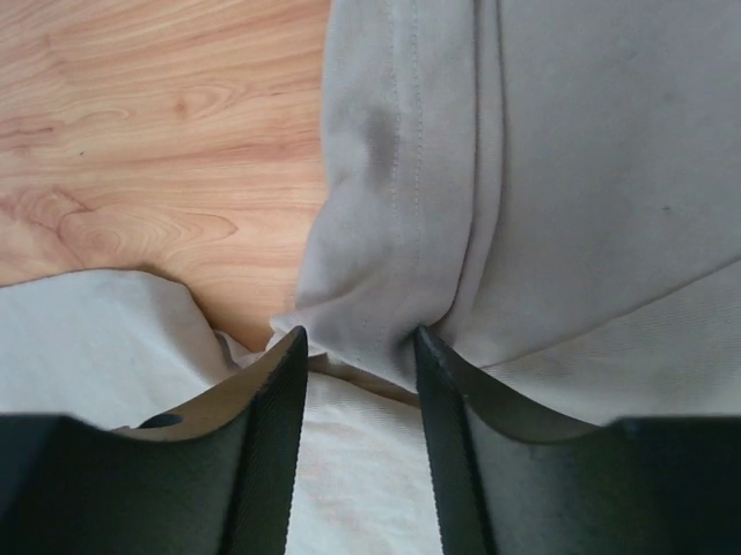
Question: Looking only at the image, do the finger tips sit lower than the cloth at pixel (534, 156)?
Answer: yes

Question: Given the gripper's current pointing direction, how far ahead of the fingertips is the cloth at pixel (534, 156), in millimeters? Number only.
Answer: 26

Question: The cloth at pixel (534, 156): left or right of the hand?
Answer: right

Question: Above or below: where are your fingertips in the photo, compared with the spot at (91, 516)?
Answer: above

